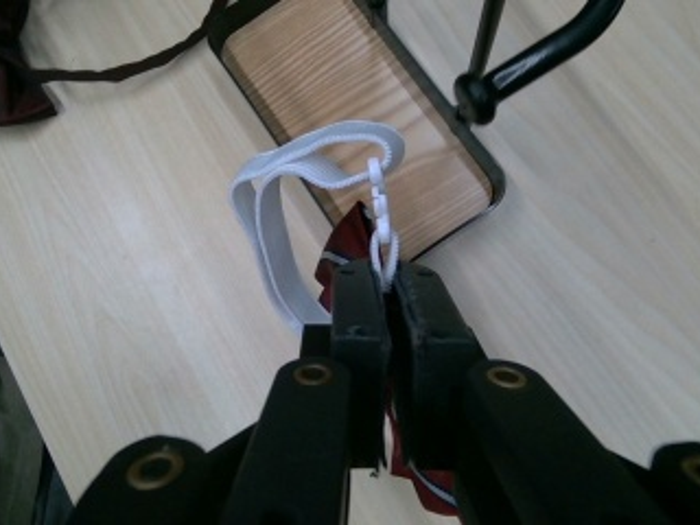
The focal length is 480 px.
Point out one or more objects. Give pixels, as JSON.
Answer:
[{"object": "red cloth", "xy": [346, 241]}]

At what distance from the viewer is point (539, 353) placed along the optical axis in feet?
0.938

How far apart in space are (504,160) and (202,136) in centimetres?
19.7

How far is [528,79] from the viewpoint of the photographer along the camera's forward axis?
0.366 feet

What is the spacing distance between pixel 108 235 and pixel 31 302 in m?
0.068

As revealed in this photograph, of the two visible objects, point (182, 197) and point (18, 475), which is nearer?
point (182, 197)

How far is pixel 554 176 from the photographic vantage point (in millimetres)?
298

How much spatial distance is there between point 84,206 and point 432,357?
1.015ft

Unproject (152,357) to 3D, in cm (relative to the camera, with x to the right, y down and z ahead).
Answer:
(-12.6, 6.1, 29.7)

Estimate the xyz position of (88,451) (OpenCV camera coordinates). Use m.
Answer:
(-0.165, 0.119, 0.291)

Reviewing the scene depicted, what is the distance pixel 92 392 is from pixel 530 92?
0.338 meters

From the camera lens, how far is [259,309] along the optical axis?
11.72 inches

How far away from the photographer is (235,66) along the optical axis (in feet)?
1.015

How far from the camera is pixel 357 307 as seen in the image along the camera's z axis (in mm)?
89

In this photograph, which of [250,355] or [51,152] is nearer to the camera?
[250,355]

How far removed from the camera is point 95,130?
0.319 meters

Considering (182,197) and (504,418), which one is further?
(182,197)

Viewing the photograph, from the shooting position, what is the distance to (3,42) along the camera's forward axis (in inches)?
12.04
